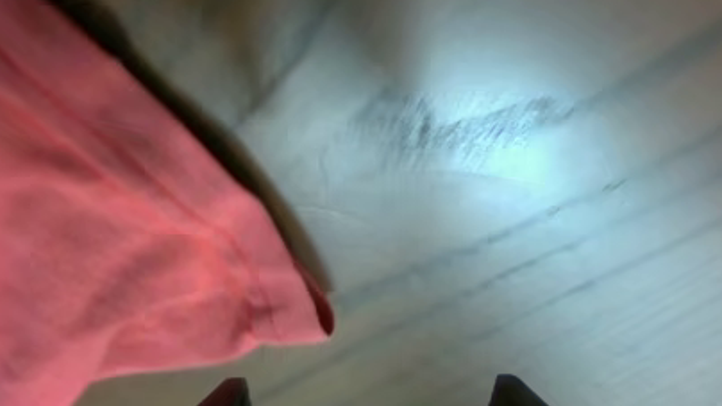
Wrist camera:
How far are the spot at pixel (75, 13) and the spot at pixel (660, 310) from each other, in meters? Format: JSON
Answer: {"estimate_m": 0.158}
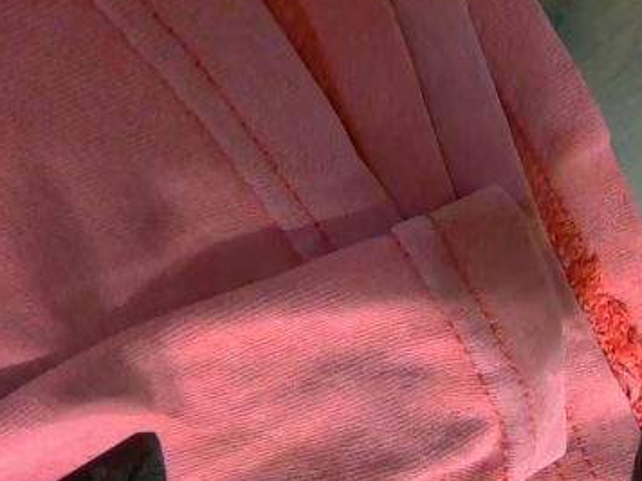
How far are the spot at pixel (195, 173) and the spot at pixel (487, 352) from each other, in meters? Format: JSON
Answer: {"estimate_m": 0.061}
